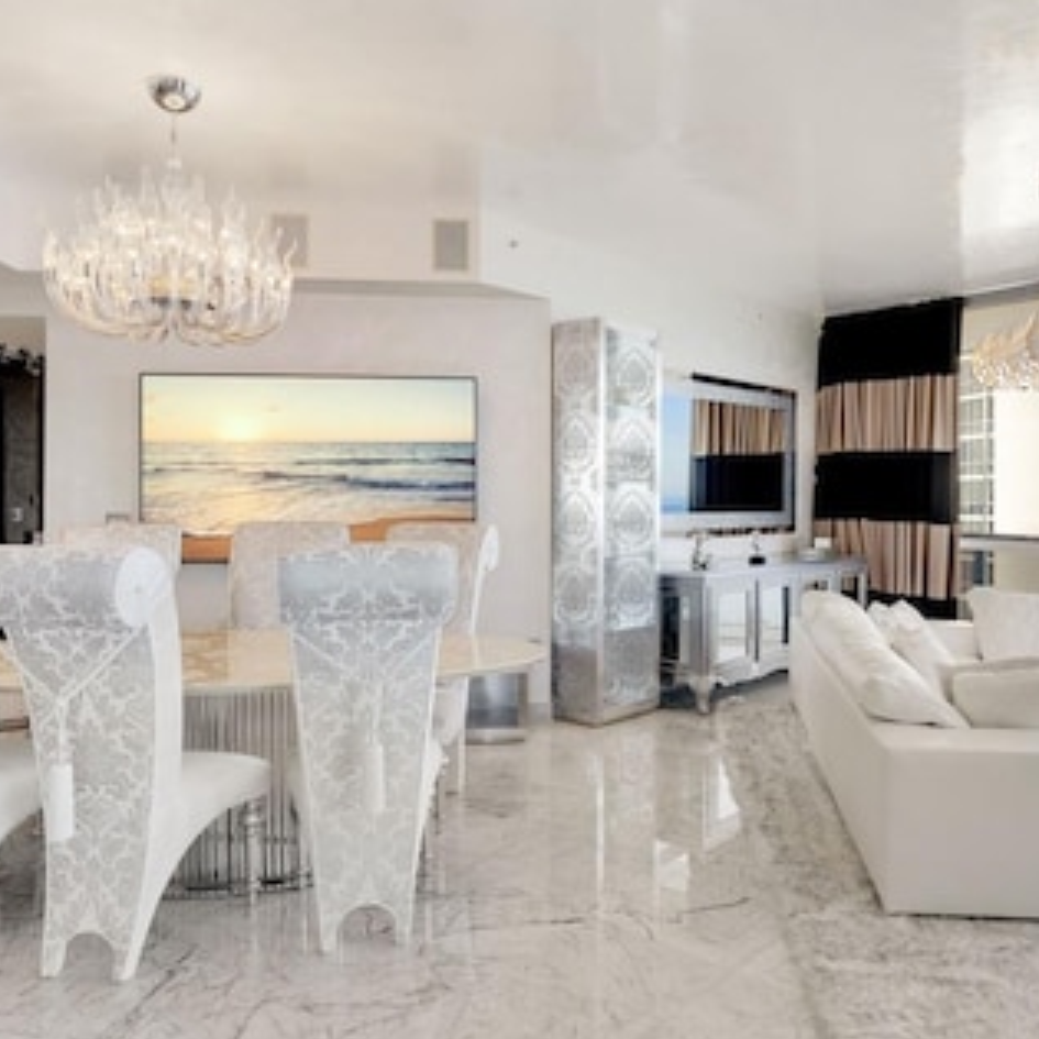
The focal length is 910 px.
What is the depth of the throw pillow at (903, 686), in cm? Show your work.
Opposite edges: (887, 653), (966, 725)
Physical span ≈ 33.0 cm
Span in the image = √((966 - 887)² + (725 - 653)²) = 107 px
Distance = focal length × physical span / span in the image = 910 × 33.0 / 107 = 280.7 cm
